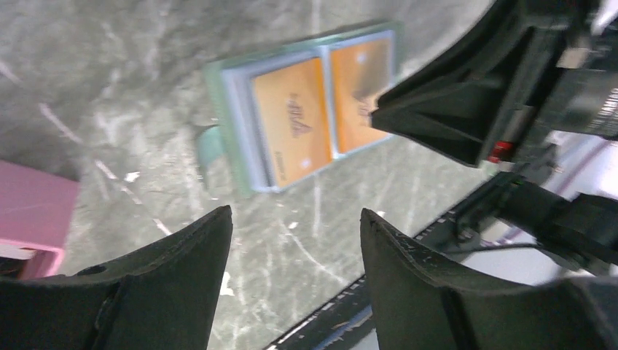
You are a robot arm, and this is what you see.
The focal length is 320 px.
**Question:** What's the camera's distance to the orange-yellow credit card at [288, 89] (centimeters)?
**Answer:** 21.9 cm or so.

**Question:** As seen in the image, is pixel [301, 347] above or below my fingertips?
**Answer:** In the image, pixel [301, 347] is below the fingertips.

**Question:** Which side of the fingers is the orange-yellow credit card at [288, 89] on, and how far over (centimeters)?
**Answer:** 0.8 cm left, roughly.

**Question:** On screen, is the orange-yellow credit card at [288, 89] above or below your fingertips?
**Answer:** In the image, the orange-yellow credit card at [288, 89] is above the fingertips.

